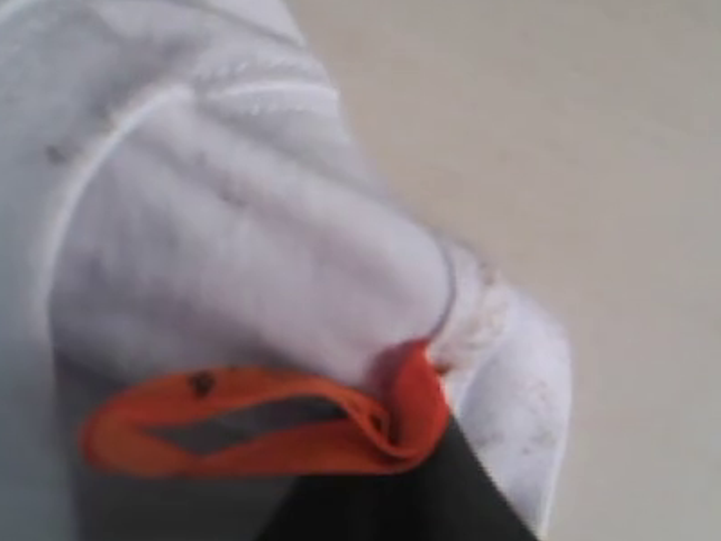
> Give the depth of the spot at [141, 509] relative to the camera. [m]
I'd estimate 0.11 m.
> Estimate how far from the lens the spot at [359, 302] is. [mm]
112 mm from the camera.
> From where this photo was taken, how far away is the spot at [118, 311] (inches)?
Approximately 4 in.
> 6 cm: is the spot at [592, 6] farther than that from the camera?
Yes
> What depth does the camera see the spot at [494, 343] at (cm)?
Looks like 11 cm.
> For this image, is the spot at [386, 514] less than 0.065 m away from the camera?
No
